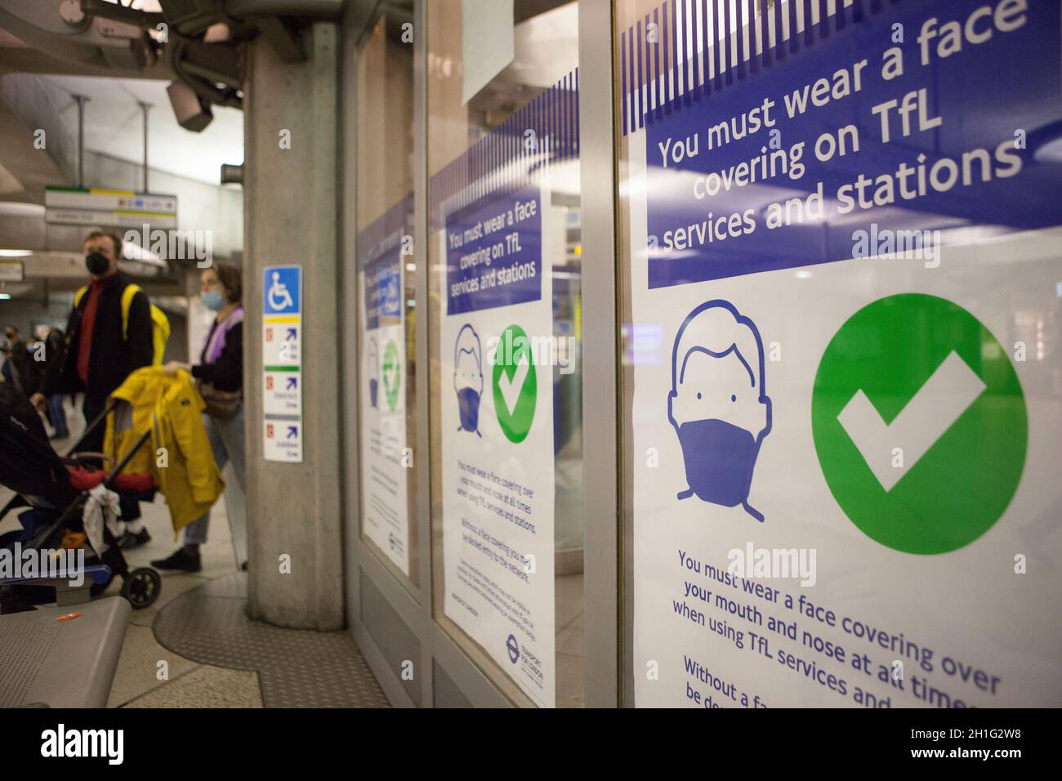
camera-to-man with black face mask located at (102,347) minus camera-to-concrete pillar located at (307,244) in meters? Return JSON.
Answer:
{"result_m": 0.68}
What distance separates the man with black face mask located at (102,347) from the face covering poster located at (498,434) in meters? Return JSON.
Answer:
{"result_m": 3.02}
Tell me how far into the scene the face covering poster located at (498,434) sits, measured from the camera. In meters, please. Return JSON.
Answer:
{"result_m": 2.44}
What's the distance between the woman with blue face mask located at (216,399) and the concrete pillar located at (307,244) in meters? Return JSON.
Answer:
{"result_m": 1.17}
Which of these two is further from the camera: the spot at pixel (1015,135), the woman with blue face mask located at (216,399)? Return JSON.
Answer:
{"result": "woman with blue face mask located at (216,399)"}
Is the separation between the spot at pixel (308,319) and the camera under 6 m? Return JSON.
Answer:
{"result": true}
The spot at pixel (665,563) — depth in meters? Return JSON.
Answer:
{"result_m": 1.94}
